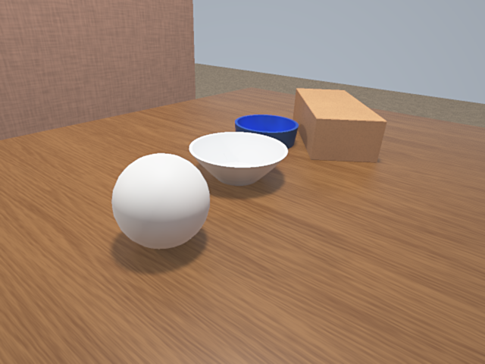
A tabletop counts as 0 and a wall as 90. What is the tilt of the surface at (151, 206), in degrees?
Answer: 64°.
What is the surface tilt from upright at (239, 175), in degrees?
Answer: 40°.
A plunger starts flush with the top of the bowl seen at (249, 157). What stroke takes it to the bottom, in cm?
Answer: 3 centimetres.
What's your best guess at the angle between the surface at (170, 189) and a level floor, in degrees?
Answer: 50°.
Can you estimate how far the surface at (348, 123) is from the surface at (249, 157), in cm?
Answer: 12 centimetres.
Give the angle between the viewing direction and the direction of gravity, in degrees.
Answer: 63°.
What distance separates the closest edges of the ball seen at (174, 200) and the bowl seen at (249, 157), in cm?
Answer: 4 centimetres.
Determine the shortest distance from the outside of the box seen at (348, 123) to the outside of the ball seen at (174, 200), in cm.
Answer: 19 centimetres.
